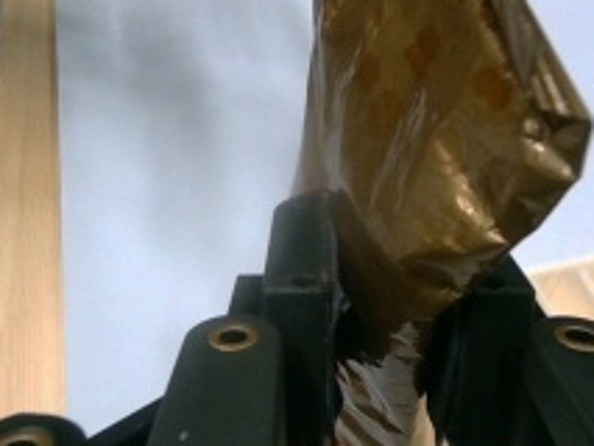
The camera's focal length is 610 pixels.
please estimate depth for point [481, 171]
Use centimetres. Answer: I'd estimate 6.3 centimetres.
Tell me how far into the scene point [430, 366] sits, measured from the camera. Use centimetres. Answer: Roughly 8.5 centimetres from the viewpoint.
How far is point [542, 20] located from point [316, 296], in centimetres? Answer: The distance is about 49.8 centimetres.
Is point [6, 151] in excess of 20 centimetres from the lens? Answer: yep
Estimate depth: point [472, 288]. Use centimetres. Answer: I'd say 7.3 centimetres.
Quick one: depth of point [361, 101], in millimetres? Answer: Maybe 80 millimetres.
